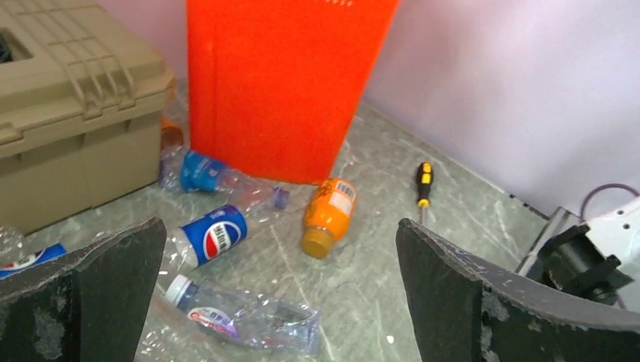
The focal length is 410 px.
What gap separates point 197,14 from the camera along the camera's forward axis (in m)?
0.480

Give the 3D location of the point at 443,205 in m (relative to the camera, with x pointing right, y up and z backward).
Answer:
(0.215, -0.042, -0.720)

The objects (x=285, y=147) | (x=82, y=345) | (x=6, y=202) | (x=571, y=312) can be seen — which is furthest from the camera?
(x=285, y=147)

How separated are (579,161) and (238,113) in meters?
0.607

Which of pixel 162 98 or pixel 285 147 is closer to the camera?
pixel 162 98

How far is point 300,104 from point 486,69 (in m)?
0.417

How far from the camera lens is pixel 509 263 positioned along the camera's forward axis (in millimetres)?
652

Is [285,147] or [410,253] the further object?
[285,147]

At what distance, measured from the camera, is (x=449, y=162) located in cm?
82.5

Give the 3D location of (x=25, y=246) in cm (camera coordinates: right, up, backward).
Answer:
(-31.8, -7.1, -41.5)

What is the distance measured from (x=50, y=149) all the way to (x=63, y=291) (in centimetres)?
41.9

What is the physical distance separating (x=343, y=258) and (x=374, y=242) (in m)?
0.063

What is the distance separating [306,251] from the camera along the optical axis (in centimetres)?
56.3

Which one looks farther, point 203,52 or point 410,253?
point 203,52

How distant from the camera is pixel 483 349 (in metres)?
0.084

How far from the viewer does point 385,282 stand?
0.567 metres

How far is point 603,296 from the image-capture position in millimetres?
473

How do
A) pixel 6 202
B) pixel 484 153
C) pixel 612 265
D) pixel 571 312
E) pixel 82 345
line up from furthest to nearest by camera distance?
pixel 484 153
pixel 612 265
pixel 6 202
pixel 82 345
pixel 571 312

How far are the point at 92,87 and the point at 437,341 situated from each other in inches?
16.90

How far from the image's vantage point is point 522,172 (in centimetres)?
81.6

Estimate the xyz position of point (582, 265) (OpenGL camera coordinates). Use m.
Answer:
(0.302, -0.097, -0.481)

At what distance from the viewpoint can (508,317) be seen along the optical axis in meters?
0.075

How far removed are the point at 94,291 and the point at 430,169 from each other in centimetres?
69.4
